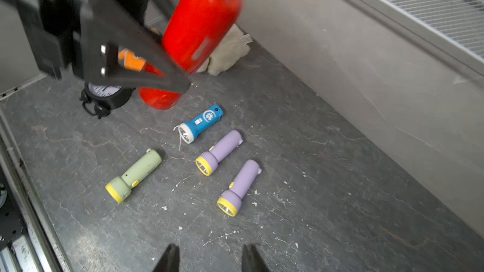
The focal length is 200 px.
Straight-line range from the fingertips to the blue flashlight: 37.7 cm.
